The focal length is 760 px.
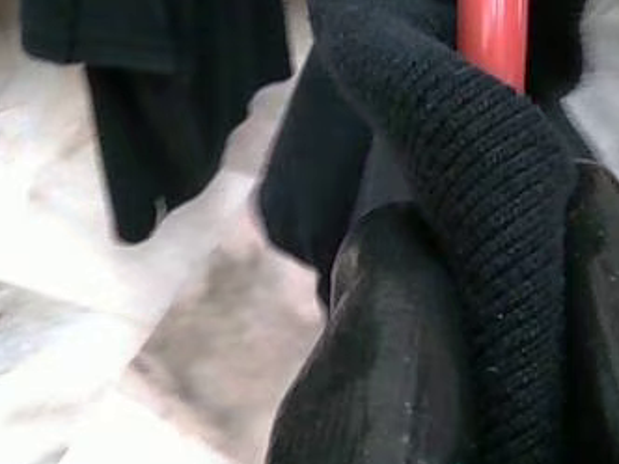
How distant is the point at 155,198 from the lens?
919mm

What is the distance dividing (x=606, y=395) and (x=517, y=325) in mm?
11

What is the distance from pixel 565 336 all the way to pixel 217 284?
954 millimetres

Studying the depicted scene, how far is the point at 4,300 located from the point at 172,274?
8.35 inches

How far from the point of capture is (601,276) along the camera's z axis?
62mm

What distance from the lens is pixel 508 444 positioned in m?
0.060

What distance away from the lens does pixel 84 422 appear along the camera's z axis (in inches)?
34.22

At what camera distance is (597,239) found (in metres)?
0.066

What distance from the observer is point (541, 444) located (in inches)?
2.36

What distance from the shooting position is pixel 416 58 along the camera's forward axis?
0.074 meters

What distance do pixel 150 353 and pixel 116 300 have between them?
3.96 inches

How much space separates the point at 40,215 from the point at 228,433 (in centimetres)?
46.6

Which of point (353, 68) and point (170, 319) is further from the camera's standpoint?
point (170, 319)

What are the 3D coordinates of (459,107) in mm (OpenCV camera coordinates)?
(14, -12, 69)

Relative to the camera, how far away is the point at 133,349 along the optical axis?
93.6cm

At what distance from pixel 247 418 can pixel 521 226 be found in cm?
82.8

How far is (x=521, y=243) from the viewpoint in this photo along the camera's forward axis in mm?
65

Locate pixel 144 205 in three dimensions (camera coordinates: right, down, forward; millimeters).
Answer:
(-193, -29, 910)

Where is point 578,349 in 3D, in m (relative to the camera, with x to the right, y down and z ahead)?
(0.022, 0.010, 0.059)

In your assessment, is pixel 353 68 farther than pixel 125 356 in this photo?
No
